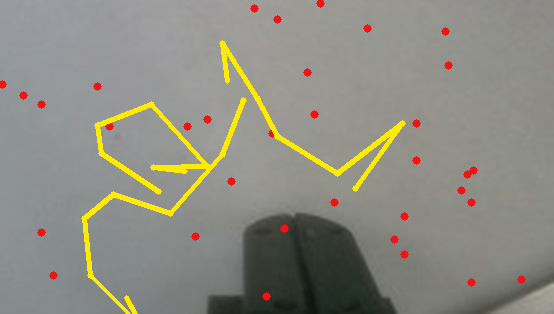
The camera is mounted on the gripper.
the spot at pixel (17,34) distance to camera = 0.122 m
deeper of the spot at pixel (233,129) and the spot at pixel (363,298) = the spot at pixel (233,129)
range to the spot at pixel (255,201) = 0.115 m
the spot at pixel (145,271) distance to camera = 0.114 m
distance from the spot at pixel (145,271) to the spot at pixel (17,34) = 0.056 m
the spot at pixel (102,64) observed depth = 0.120 m
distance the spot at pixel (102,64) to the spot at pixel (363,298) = 0.074 m
